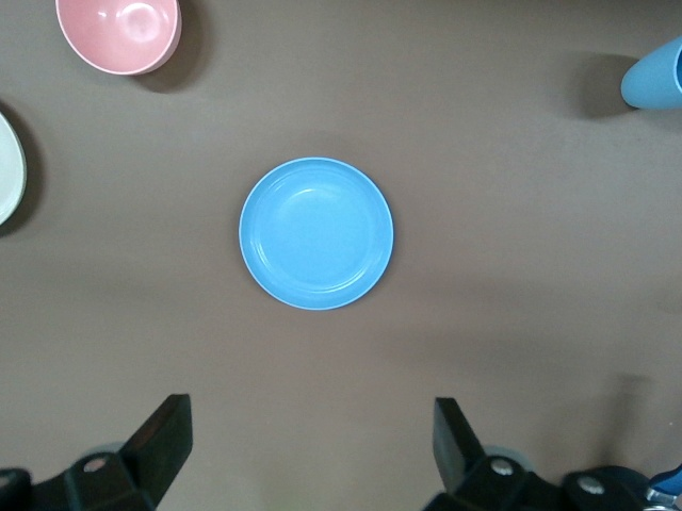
Distance (the surface at (616, 327), the surface at (528, 223)): 19.8 cm
the surface at (647, 360) distance from lens: 57.6 cm
spatial distance the surface at (152, 230) to the surface at (642, 118): 65.2 cm
range to the surface at (252, 407): 60.7 cm
the surface at (152, 230) distance from viewpoint: 55.9 cm
the surface at (252, 407)–the surface at (68, 176) distance: 40.9 cm
range to the surface at (528, 223): 54.3 cm
